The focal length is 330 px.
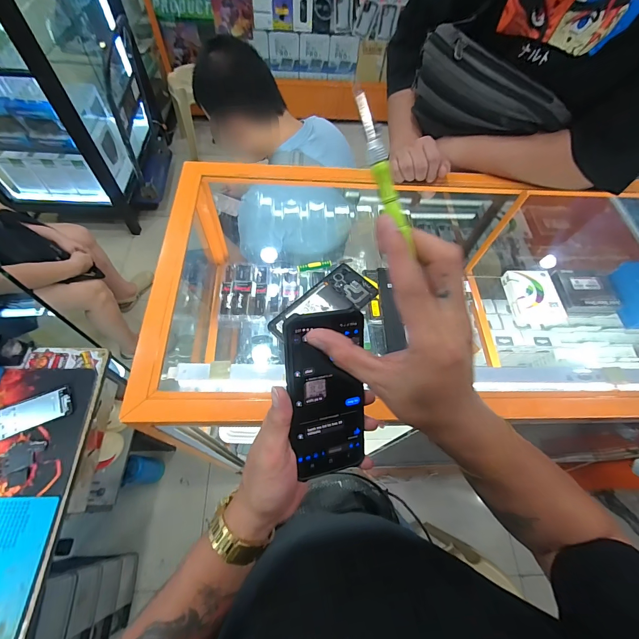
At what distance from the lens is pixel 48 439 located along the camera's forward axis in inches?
28.05

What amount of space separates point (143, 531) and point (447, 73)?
5.396ft

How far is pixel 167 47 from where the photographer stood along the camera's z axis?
2007 millimetres

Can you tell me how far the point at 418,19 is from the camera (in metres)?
0.605

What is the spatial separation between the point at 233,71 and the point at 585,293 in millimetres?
965

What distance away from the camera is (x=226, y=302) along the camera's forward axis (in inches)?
28.45

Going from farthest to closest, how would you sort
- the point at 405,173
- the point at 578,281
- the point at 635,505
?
the point at 635,505, the point at 578,281, the point at 405,173

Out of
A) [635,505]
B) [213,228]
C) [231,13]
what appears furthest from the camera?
[231,13]

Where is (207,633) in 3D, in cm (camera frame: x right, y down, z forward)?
(-9.9, 27.8, 29.2)

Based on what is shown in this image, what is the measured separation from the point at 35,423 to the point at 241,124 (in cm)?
84.0

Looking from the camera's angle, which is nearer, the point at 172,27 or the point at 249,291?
the point at 249,291

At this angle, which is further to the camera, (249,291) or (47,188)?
(47,188)

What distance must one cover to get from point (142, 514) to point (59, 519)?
2.318ft

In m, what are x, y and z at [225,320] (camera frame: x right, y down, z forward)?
(-0.203, 0.001, 0.711)

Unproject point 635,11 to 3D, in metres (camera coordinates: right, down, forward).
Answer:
(0.432, -0.421, 0.451)

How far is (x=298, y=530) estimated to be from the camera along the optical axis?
445 mm

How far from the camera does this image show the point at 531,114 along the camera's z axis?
0.552m

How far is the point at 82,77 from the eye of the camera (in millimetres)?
1752

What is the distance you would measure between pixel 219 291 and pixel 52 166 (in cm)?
152.9

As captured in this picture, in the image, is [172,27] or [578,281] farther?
[172,27]

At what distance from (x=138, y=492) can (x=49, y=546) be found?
695 mm

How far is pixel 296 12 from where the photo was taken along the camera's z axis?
185.7cm

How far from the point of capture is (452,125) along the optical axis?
0.604 metres
